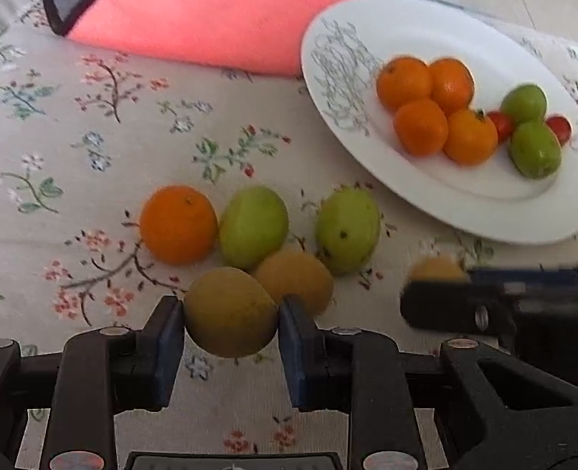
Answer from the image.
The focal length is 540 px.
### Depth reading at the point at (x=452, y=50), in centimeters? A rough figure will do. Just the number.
35

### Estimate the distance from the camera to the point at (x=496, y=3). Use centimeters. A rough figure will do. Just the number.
120

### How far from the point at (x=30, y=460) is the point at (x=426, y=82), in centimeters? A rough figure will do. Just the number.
26

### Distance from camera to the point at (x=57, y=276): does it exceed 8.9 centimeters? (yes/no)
yes

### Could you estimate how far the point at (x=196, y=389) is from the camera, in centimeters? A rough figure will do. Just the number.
19

